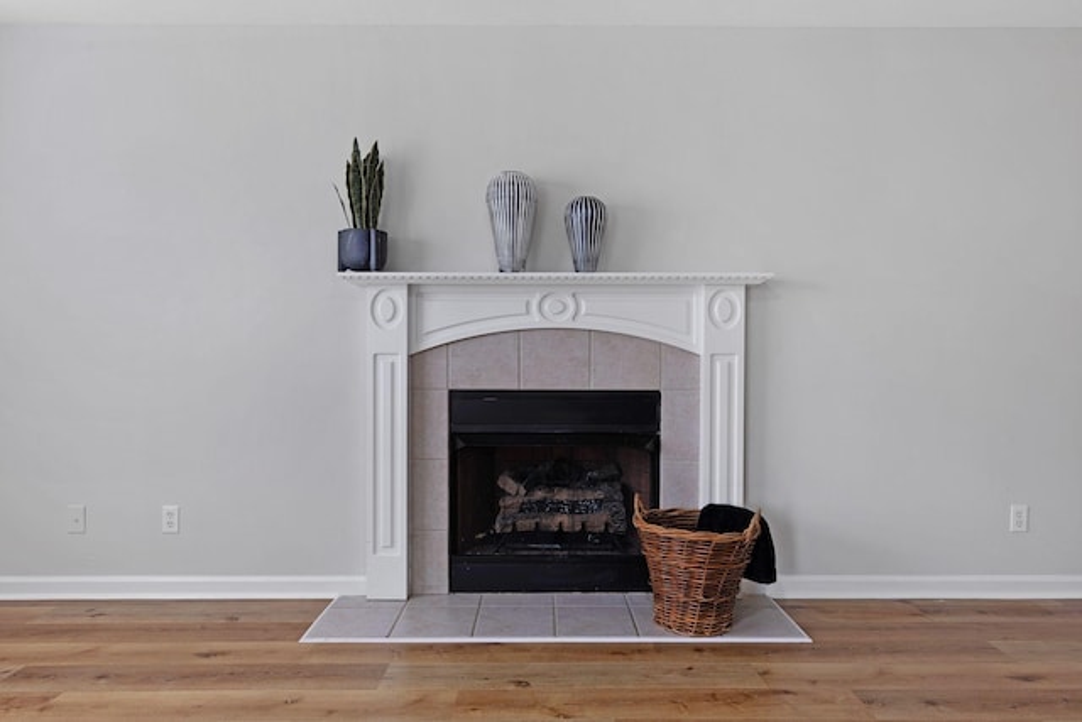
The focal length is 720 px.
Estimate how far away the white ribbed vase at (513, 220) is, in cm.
281.2
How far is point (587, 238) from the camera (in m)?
2.818
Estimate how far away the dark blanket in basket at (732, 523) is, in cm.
270.1
